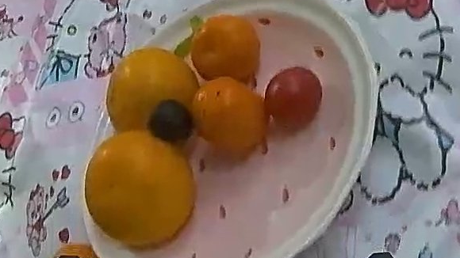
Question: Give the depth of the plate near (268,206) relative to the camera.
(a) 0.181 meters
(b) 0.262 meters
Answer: (b) 0.262 meters

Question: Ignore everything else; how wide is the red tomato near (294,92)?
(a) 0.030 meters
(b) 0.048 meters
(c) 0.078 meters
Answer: (a) 0.030 meters

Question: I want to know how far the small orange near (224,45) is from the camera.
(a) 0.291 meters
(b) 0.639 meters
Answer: (a) 0.291 meters

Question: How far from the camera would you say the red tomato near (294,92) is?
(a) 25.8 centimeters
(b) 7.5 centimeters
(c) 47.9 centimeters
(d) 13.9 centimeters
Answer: (a) 25.8 centimeters

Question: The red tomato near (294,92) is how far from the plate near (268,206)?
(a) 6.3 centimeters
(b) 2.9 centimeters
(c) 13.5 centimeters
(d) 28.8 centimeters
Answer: (a) 6.3 centimeters

